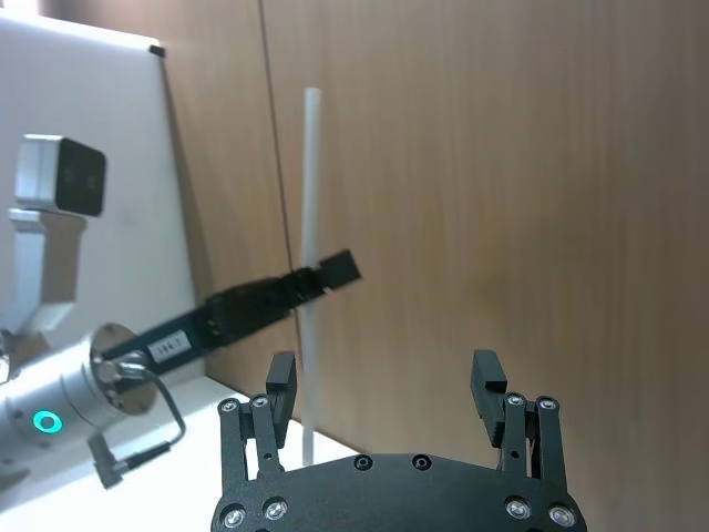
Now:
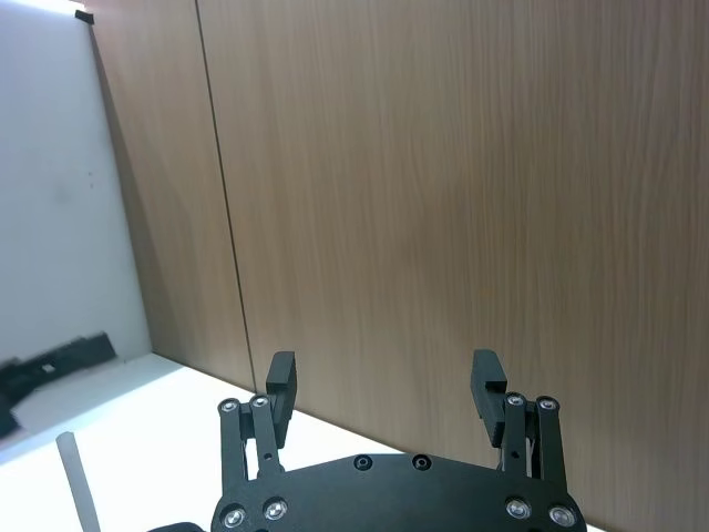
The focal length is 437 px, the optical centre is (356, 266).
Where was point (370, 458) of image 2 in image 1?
on the gripper
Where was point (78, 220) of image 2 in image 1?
[141, 243]
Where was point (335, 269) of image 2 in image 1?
[396, 306]
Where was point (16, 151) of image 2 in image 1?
hidden
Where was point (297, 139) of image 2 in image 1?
[361, 170]
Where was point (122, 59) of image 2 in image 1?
[189, 90]
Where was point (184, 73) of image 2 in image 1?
[248, 104]
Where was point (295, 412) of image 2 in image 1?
[347, 450]
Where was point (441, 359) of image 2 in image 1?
hidden
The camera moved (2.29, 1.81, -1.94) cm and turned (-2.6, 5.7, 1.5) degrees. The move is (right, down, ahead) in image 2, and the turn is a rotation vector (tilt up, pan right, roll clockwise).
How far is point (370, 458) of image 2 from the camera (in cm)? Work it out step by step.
Same point in image 1: it moves with the camera, so can't triangulate
Depth by eye ≈ 12.2 cm
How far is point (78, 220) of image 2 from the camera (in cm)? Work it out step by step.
Same point in image 1: (141, 243)
Lens distortion: small
With the camera's turn undone = (141, 243) rotated by (2.6, -5.7, -1.5) degrees = (82, 228)
Shift in y = 228 - 220 = 8 px, too small to triangulate
Depth by eye ≈ 80.2 cm
